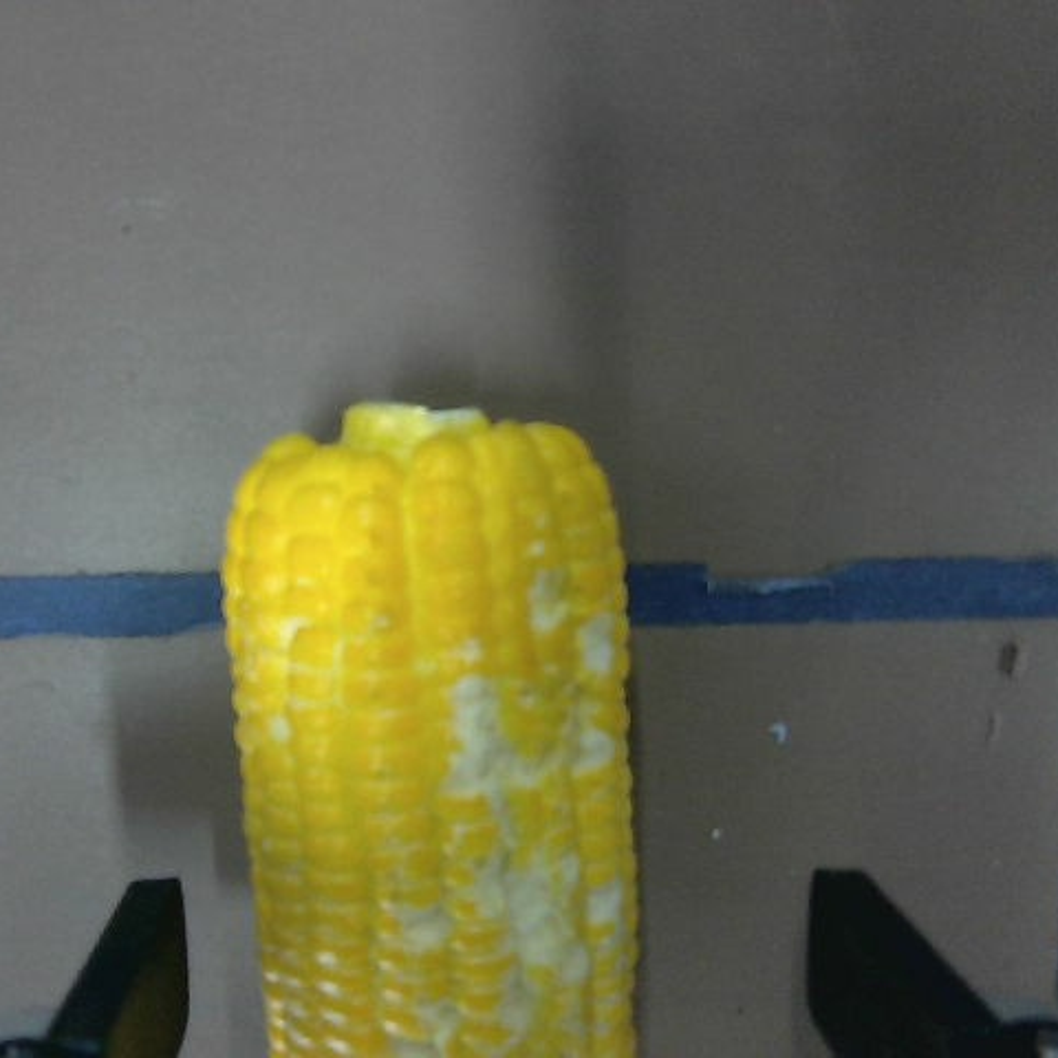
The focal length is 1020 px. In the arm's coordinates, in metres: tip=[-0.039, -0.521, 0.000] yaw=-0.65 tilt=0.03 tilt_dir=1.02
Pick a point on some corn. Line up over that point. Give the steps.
Corn: pixel (426, 567)
Going straight down, the gripper lands at: (488, 899)
Gap right in the image: about -0.009 m
Gap up in the image: about 0.058 m
Image right, in the arm's axes = (cos(yaw), sin(yaw)) = (cos(-0.65), sin(-0.65)) = (0.796, -0.605)
Image up, in the arm's axes = (-sin(yaw), cos(yaw)) = (0.605, 0.796)
Move = gap right * image right + gap up * image up = -0.009 * (0.796, -0.605) + 0.058 * (0.605, 0.796) = (0.028, 0.052) m
Goal = tip + move = (-0.039, -0.521) + (0.028, 0.052) = (-0.011, -0.469) m
Distance to move = sqrt(0.028^2 + 0.052^2) = 0.059 m
Lined up already (within 0.02 m)? 0.059 >= 0.02, so no
